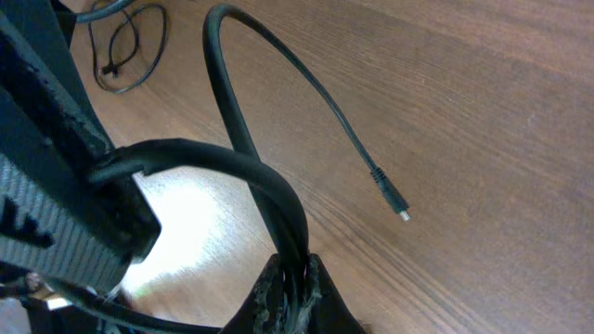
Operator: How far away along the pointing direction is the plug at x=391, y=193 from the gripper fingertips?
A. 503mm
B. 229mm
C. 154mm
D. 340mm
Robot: B.
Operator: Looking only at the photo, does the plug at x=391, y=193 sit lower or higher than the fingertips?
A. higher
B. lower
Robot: A.
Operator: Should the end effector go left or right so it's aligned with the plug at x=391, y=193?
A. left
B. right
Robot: B.
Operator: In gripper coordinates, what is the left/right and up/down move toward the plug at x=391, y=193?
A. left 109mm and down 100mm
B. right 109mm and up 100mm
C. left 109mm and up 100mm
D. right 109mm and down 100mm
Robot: D.
